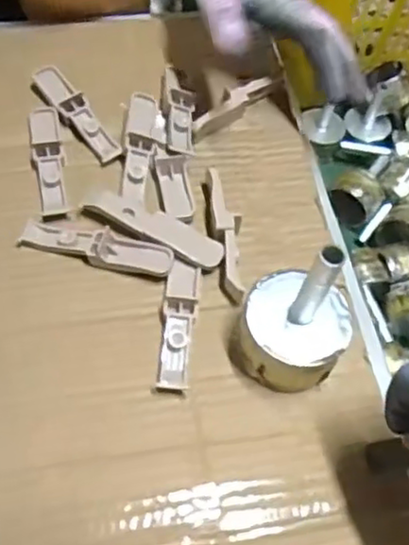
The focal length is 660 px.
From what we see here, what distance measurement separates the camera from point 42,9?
579mm

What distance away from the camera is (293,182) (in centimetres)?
48.4

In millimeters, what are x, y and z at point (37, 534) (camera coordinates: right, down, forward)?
(-87, 135, 341)

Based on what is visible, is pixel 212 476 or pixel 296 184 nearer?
pixel 212 476

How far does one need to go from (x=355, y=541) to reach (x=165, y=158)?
0.271 meters

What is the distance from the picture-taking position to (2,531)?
0.343 metres

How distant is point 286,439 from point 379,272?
1.323ft

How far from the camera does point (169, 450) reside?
14.66 inches

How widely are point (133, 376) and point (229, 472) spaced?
7.9 cm

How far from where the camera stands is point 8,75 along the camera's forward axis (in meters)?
0.509

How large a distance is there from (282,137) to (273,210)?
6.6 centimetres

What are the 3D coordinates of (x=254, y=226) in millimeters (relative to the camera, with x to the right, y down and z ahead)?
(35, -32, 465)

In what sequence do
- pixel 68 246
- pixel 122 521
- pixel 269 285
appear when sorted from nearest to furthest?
pixel 122 521 → pixel 269 285 → pixel 68 246

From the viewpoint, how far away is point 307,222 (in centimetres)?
46.8

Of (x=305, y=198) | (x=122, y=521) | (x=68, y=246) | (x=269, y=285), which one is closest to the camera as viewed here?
(x=122, y=521)

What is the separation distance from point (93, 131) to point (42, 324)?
0.505ft

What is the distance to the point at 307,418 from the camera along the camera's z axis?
0.392 m

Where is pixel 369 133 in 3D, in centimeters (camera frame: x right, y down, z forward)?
(21.9, -18.4, 88.7)

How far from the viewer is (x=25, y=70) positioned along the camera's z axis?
51.4 cm

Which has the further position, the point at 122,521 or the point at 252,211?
the point at 252,211

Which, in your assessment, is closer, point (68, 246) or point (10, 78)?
point (68, 246)

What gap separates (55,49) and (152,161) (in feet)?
0.473

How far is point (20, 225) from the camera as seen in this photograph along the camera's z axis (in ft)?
1.457
